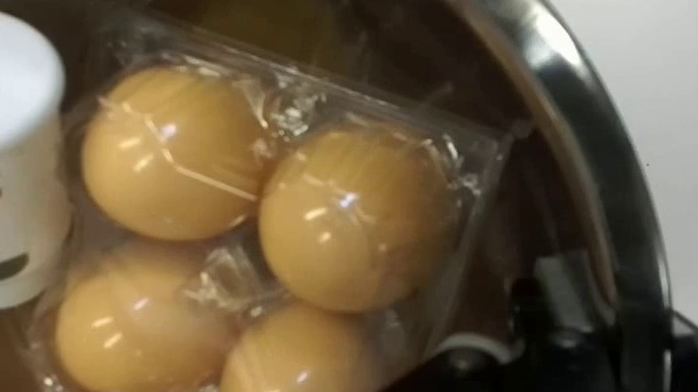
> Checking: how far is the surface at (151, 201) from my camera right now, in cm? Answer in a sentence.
The camera is separated from the surface at (151, 201) by 18.1 cm.
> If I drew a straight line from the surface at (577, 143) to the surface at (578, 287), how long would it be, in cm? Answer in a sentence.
In the real scene, the surface at (577, 143) and the surface at (578, 287) are separated by 3.2 cm, point to point.
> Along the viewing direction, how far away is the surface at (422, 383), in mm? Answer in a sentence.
The distance from the camera to the surface at (422, 383) is 113 mm.
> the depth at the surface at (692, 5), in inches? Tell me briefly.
The surface at (692, 5) sits 20.5 in from the camera.
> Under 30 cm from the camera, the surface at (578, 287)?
Yes.
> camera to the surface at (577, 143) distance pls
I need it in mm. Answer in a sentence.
The distance from the camera to the surface at (577, 143) is 131 mm.
